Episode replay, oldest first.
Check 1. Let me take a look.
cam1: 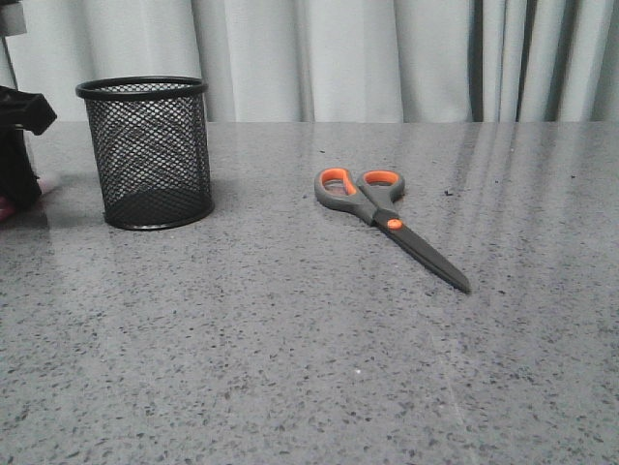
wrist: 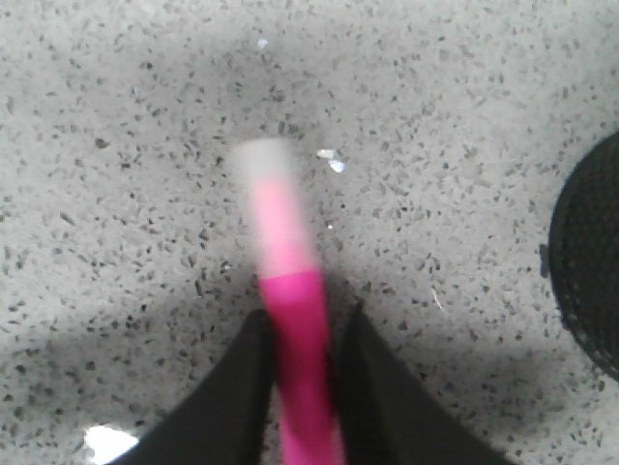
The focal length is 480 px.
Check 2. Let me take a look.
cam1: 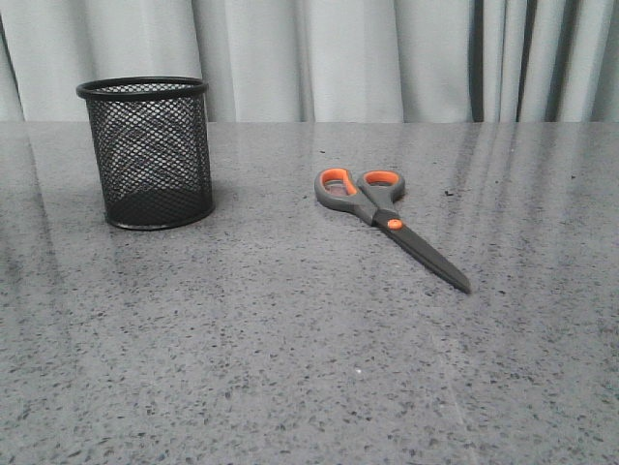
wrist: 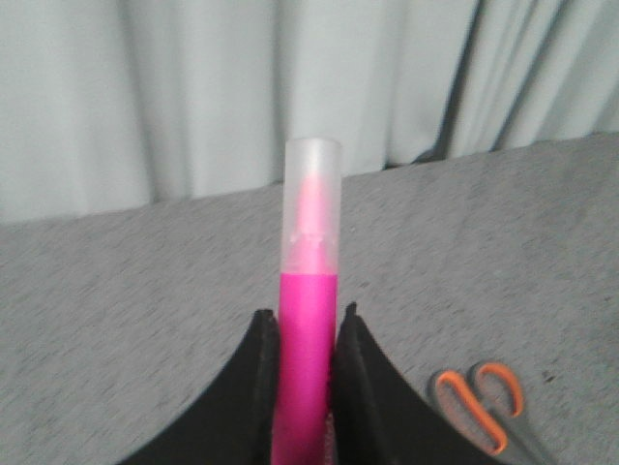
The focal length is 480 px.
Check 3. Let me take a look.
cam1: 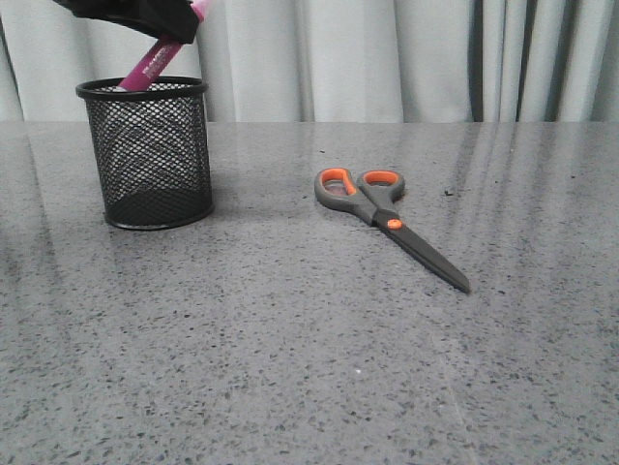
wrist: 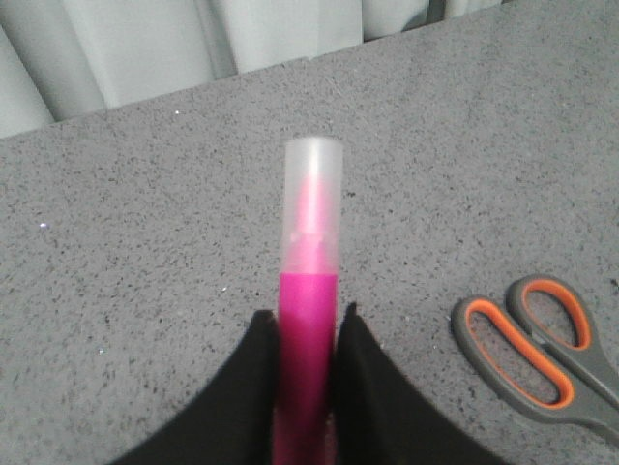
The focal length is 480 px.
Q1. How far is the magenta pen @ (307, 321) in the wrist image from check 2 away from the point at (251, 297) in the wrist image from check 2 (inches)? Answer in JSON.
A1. {"value_in": 12.9}

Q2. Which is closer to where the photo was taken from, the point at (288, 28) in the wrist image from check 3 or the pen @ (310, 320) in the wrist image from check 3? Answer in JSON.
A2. {"value": "pen @ (310, 320) in the wrist image from check 3"}

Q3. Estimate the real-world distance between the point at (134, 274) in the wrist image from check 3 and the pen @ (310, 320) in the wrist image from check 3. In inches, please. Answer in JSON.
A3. {"value_in": 8.3}

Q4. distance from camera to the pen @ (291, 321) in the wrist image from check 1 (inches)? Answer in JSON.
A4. {"value_in": 4.3}

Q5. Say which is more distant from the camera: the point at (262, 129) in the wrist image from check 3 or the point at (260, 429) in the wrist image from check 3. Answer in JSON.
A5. {"value": "point at (262, 129) in the wrist image from check 3"}

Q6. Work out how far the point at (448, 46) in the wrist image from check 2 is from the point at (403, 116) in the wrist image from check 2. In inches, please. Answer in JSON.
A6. {"value_in": 3.7}

